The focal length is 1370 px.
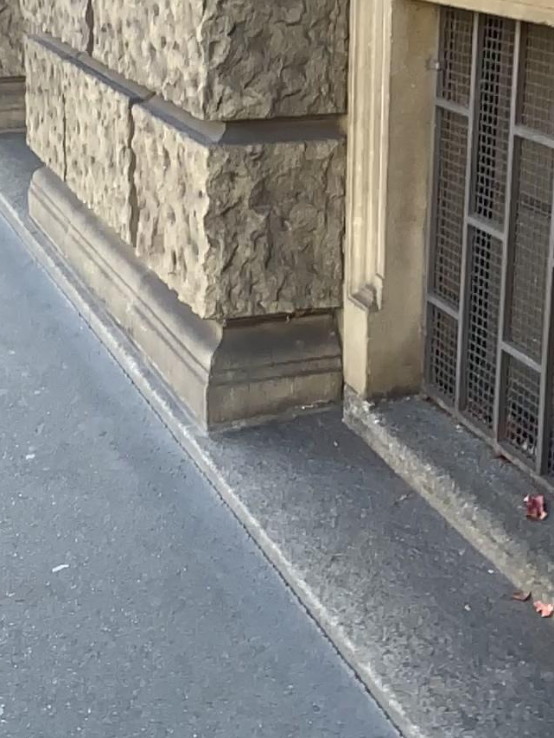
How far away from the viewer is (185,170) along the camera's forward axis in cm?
338

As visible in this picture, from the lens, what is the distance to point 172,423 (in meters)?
3.65

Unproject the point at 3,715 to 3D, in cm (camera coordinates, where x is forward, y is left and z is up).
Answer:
(252, 48, -61)

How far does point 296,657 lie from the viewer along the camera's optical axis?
8.76ft

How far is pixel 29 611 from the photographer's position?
2.84 m

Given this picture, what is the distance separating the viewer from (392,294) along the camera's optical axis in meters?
3.47

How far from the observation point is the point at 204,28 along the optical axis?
128 inches

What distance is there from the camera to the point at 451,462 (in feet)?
10.4

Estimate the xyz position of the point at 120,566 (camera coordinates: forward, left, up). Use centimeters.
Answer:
(301, 34, -42)

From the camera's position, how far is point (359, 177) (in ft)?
10.9

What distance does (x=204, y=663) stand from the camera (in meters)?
2.67

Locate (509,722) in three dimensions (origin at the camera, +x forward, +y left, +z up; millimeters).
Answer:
(2419, -389, -586)
